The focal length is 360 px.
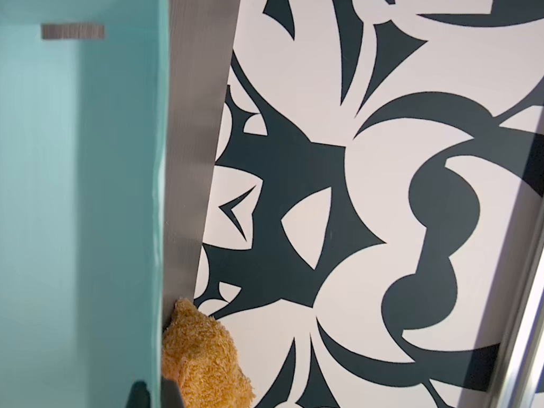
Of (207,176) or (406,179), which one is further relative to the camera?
(406,179)

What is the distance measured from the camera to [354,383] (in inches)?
23.90

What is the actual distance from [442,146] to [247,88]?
0.265 metres

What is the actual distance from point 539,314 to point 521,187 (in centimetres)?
13.9

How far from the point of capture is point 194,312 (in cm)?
45.8

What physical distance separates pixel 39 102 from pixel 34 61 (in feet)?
0.038

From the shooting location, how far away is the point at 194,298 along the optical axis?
22.03 inches

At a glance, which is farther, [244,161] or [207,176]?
[244,161]

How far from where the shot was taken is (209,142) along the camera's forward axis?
48.6 cm

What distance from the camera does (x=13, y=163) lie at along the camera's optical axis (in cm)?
9.8

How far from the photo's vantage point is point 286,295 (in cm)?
60.2

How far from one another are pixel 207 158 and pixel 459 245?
1.127ft

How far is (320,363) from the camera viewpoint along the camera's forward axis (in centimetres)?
60.9

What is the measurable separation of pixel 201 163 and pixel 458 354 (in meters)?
0.420

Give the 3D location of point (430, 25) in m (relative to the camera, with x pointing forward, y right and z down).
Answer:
(0.534, 0.187, -0.213)

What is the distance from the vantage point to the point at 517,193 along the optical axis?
552mm

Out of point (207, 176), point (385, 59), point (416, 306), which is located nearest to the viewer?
point (207, 176)

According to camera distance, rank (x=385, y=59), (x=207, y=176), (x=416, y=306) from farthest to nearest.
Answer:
1. (x=416, y=306)
2. (x=385, y=59)
3. (x=207, y=176)

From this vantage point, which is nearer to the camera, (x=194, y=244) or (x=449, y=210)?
(x=194, y=244)

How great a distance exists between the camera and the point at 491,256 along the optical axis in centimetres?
56.6

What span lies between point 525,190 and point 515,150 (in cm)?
4.7

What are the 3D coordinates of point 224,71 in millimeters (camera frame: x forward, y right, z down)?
(500, -67, -173)

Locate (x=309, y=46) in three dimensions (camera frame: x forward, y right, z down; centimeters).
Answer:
(55.2, 4.7, -21.3)
